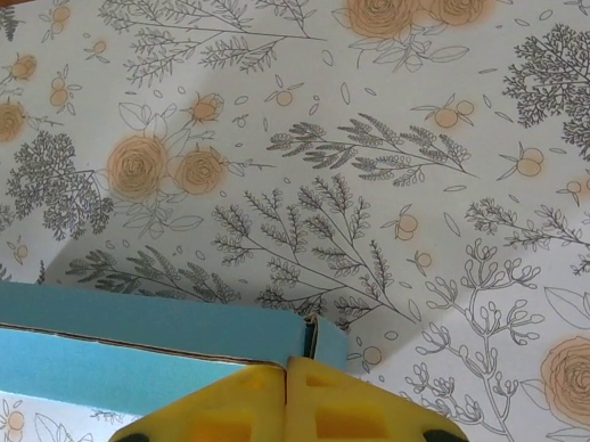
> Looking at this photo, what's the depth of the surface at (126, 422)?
About 24.4 centimetres.
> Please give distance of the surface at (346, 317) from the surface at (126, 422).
Around 13.5 centimetres, point to point.
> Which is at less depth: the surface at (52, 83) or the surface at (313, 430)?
The surface at (313, 430), it seems.
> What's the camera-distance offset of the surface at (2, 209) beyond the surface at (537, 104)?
Depth difference is 4.8 centimetres.
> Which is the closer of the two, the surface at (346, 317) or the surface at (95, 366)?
The surface at (95, 366) is nearer.
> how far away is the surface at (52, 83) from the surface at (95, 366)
It's about 24.4 centimetres.
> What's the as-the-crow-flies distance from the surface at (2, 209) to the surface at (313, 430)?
Looks like 29.0 centimetres.
